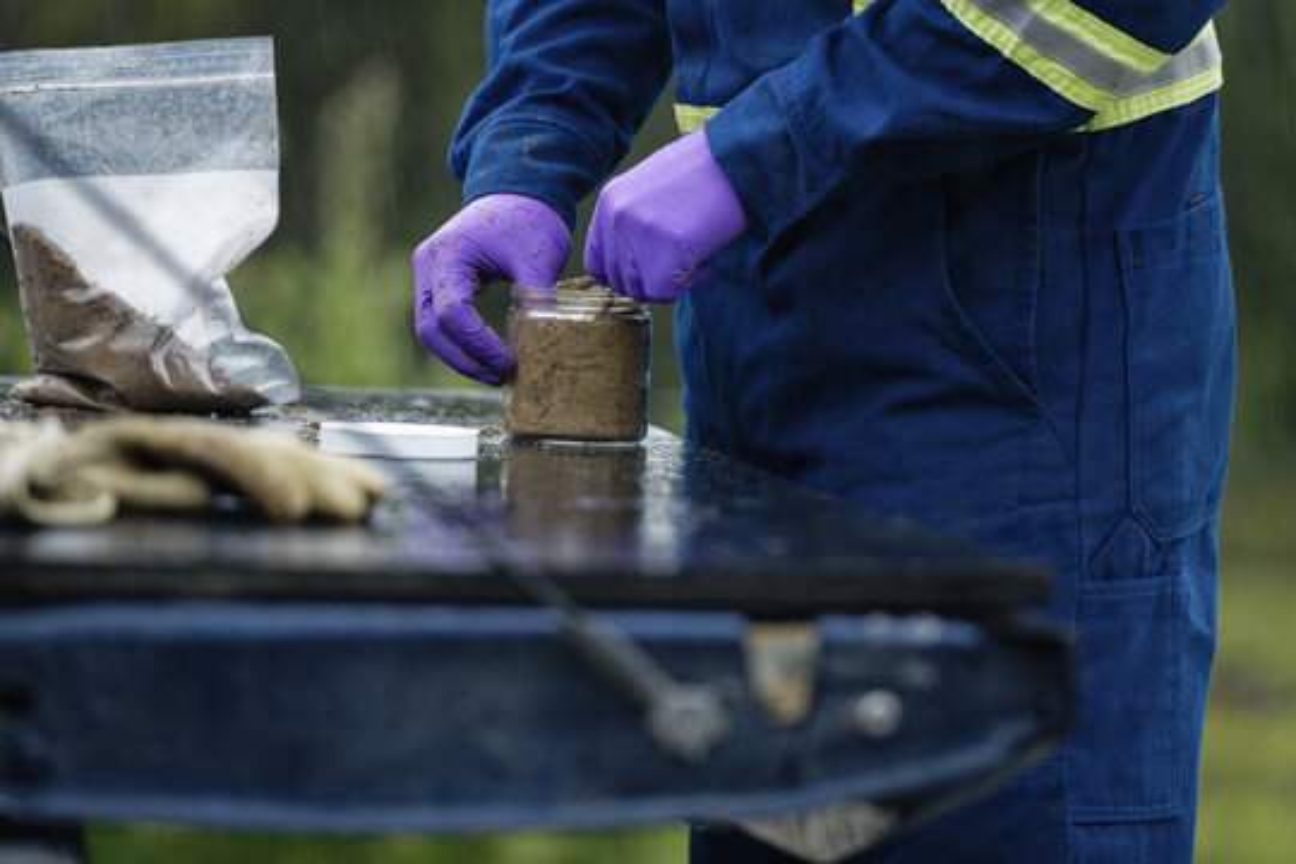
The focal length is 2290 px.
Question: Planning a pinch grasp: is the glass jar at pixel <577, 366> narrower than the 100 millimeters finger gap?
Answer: yes

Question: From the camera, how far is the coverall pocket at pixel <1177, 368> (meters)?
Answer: I'd say 1.341 meters.

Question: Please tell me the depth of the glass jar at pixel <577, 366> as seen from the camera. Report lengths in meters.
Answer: The depth is 1.367 meters.

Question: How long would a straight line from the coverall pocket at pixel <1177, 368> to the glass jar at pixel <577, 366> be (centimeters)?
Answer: roughly 35.3 centimeters

